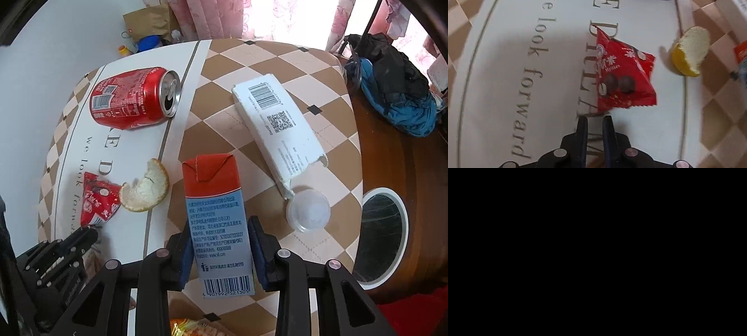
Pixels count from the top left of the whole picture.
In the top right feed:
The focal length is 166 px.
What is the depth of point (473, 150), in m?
0.118
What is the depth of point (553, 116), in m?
0.131
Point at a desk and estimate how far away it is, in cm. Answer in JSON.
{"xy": [490, 56], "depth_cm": 14.2}
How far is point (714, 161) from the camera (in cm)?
12.2
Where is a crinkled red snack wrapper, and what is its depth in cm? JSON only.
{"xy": [623, 72], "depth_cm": 10.6}
